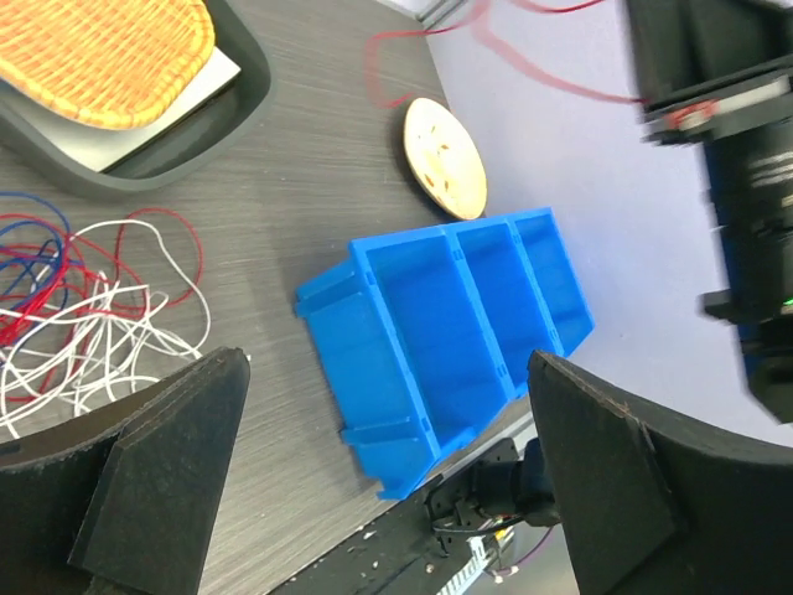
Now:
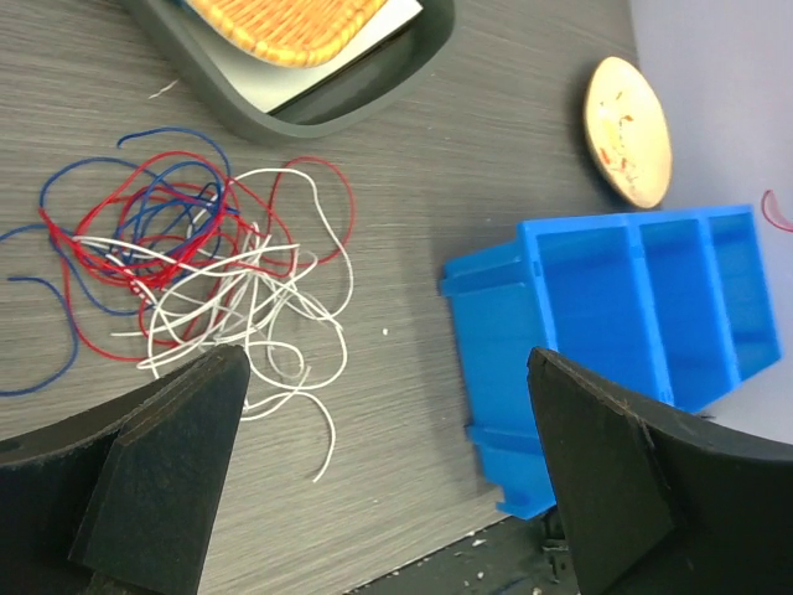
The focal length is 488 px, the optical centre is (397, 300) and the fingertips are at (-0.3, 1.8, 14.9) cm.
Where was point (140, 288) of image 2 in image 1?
out of view
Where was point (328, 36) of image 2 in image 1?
[151, 100]
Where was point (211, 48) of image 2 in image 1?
[34, 118]
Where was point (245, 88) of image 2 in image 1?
[75, 151]
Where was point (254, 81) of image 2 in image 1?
[82, 144]
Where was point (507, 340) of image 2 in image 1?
[359, 345]
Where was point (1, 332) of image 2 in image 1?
out of view
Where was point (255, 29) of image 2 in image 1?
[77, 98]
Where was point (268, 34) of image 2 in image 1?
[90, 101]
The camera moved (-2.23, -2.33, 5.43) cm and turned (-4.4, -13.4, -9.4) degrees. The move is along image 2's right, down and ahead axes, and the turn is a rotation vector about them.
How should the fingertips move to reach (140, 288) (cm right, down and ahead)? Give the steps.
Match in image 1: out of view, so can't triangulate
Depth by eye ≈ 30.1 cm
Right of the camera ≈ -16.0 cm
Down from the camera ≈ -0.7 cm
From the fingertips = (right, down, depth) − fingertips = (-16.0, -0.7, 30.1) − (-0.3, 1.8, 14.9) = (-15.7, -2.5, 15.2) cm
If I closed now, would that point be between the fingertips? no
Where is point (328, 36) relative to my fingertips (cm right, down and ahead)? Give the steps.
Match in image 1: (151, 100)
Lens distortion: small, but the point shifts too little to triangulate reliably
Depth by eye ≈ 31.9 cm
Right of the camera = (x − centre x) × depth ÷ focal length = (328 − 397) × 31.9 ÷ 488 = -4.5 cm
Down from the camera = (y − centre y) × depth ÷ focal length = (36 − 300) × 31.9 ÷ 488 = -17.3 cm
From the fingertips = (right, down, depth) − fingertips = (-4.5, -17.3, 31.9) − (-0.3, 1.8, 14.9) = (-4.2, -19.1, 17.0) cm
If I closed now, would that point be between the fingertips? no
